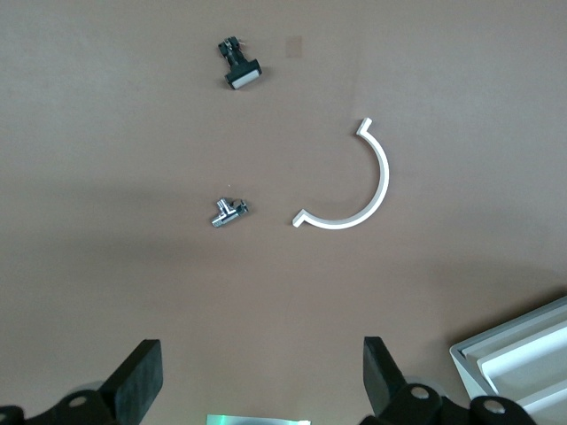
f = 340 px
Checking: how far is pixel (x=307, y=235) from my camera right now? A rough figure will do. 56 centimetres
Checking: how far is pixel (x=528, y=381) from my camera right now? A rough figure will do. 52 centimetres
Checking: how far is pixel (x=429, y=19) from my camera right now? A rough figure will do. 49 centimetres
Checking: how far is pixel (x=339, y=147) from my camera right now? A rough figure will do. 52 centimetres
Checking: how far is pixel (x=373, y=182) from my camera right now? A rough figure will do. 54 centimetres
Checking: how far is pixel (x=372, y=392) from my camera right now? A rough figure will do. 13 centimetres
